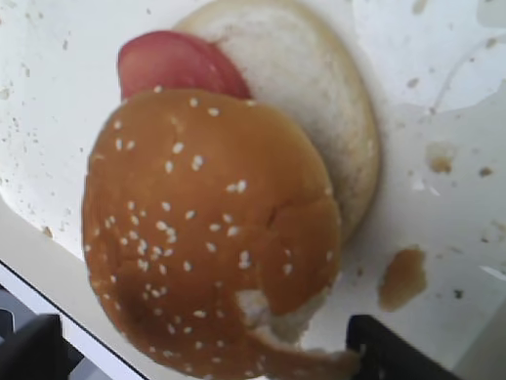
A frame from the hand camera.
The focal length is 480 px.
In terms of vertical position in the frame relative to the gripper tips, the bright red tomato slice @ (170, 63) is further up.
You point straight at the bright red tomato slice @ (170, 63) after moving 0.010 metres left and 0.065 metres up.
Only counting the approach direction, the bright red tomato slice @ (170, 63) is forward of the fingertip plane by 0.050 metres.
